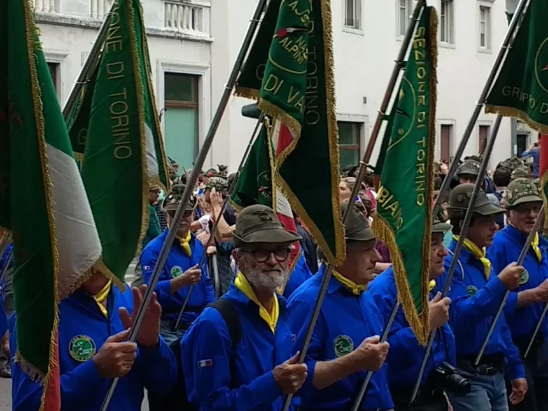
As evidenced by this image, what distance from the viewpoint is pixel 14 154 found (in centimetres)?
417

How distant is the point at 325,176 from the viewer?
535 centimetres

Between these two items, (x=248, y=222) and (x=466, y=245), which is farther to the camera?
(x=466, y=245)

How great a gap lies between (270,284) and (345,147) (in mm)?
33664

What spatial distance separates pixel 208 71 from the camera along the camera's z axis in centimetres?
3453

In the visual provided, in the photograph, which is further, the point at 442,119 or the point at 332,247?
the point at 442,119

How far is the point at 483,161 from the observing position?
6939 millimetres

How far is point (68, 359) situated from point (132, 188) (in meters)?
0.75

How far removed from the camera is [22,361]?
436cm

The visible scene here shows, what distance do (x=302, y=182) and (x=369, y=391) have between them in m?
1.04

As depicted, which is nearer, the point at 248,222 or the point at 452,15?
the point at 248,222

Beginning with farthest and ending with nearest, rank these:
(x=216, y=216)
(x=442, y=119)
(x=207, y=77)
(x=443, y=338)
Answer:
(x=442, y=119) > (x=207, y=77) > (x=216, y=216) > (x=443, y=338)

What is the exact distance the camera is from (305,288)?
19.7ft

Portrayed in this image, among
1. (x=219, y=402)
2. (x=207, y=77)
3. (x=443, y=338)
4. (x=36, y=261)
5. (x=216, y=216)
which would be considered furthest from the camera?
(x=207, y=77)

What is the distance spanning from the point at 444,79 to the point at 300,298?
3761 cm

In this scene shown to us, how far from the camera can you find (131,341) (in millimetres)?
4796

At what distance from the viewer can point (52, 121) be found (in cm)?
440

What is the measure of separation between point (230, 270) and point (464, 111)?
98.6 ft

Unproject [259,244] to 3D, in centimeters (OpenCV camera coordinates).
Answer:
(-6, 17, 541)

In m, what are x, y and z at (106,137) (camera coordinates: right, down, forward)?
(-0.70, -0.29, 5.28)

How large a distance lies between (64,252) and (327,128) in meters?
1.47

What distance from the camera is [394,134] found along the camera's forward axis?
612cm

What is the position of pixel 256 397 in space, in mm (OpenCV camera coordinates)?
(-71, 778, 5063)
